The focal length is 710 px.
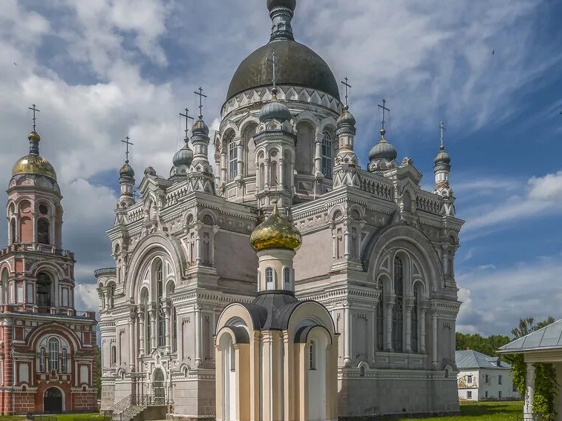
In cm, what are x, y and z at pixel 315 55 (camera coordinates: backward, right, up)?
(-4060, 194, 883)

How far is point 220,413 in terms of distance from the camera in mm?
26567

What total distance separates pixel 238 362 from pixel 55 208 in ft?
101

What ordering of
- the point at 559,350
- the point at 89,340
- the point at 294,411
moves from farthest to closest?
the point at 89,340, the point at 294,411, the point at 559,350

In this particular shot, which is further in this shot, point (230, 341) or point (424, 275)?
point (424, 275)

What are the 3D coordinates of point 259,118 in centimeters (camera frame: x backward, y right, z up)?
(-3642, -110, 471)

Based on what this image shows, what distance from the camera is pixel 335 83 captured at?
40.9 m

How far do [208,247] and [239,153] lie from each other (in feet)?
27.0

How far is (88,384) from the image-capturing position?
5061 centimetres

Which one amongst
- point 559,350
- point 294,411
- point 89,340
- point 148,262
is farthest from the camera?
point 89,340

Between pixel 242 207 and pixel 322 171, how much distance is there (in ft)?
19.2

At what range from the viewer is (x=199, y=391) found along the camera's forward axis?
3066 centimetres

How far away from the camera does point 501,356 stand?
1939 cm

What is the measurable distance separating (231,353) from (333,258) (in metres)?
6.98

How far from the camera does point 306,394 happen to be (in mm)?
25073

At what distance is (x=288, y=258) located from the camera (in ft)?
89.2

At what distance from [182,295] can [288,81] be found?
535 inches

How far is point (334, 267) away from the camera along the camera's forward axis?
30694mm

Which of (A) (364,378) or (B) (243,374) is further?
(A) (364,378)

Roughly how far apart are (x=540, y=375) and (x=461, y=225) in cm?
1889

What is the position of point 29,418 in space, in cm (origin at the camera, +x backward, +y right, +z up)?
(-3598, -1275, -1055)

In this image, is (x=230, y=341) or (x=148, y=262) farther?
(x=148, y=262)

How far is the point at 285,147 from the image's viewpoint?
114 ft
